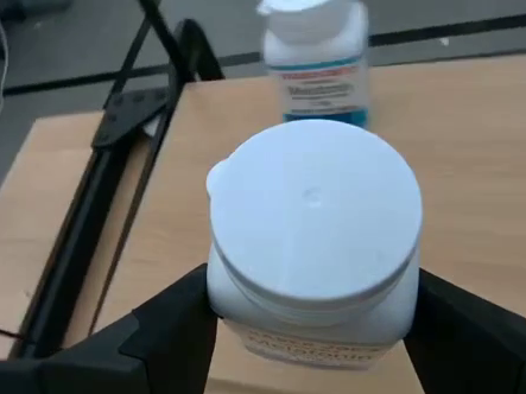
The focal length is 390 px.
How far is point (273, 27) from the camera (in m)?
0.17
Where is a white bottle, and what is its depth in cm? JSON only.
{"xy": [317, 29], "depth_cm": 16.5}
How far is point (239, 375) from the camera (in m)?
0.17
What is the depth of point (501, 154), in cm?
19.0
